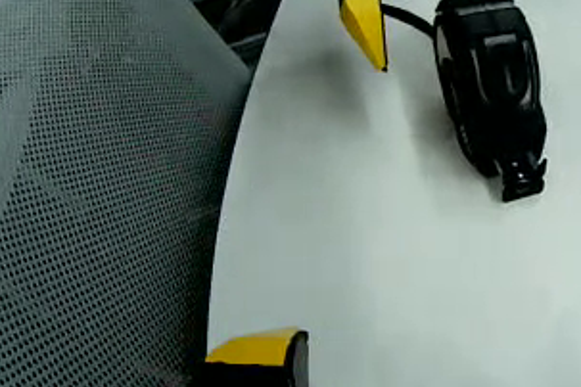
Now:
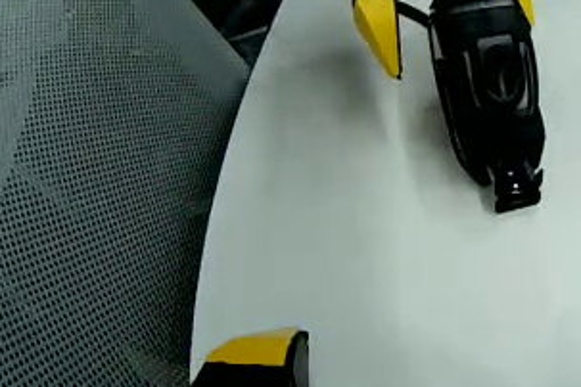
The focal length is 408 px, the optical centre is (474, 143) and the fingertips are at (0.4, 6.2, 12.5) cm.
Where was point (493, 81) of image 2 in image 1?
[500, 76]
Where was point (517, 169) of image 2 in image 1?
[521, 160]
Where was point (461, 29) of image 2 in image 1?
[467, 30]
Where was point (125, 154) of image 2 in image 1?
[130, 155]
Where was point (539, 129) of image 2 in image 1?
[541, 123]
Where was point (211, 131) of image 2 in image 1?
[216, 133]
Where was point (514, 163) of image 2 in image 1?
[518, 155]
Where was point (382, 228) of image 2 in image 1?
[381, 225]
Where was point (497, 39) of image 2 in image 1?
[502, 38]
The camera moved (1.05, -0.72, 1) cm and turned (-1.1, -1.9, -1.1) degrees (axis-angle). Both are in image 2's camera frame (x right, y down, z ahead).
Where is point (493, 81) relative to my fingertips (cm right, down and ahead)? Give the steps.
Same point in image 1: (500, 76)
Lens distortion: small
Without the rotation = (500, 76) rotated by (1.1, 1.9, 1.1) degrees = (515, 68)
Parallax in x = 515 - 493 = 22 px
Pixels from centre = 515 - 474 = 41 px
Depth = (focal length * move right - pixels from centre * move ahead) / parallax = (408 * 1.05 - 41 * 1) / 22 = (428.4 - 41) / 22 = 387.4 / 22 = 17.6 cm
Right of the camera = (x - centre x) * depth / focal length = (493 - 474) * 17.6 / 408 = 0.8 cm
Down from the camera = (y - centre y) * depth / focal length = (81 - 143) * 17.6 / 408 = -2.7 cm
Offset = (right, down, depth) - fingertips = (0.8, -2.7, 17.6) - (0.4, 6.2, 12.5) = (0.4, -8.9, 5.1) cm
Is that point where the fingertips would close? no
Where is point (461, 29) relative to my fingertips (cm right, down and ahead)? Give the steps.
Same point in image 1: (467, 30)
Lens distortion: small
Without the rotation = (467, 30) rotated by (1.1, 1.9, 1.1) degrees = (483, 22)
Parallax in x = 483 - 461 = 22 px
Pixels from centre = 483 - 474 = 9 px
Depth = (focal length * move right - pixels from centre * move ahead) / parallax = (408 * 1.05 - 9 * 1) / 22 = (428.4 - 9) / 22 = 419.4 / 22 = 19.1 cm
Right of the camera = (x - centre x) * depth / focal length = (461 - 474) * 19.1 / 408 = -0.6 cm
Down from the camera = (y - centre y) * depth / focal length = (29 - 143) * 19.1 / 408 = -5.3 cm
Offset = (right, down, depth) - fingertips = (-0.6, -5.3, 19.1) - (0.4, 6.2, 12.5) = (-1.0, -11.5, 6.6) cm
Is that point where the fingertips would close? no
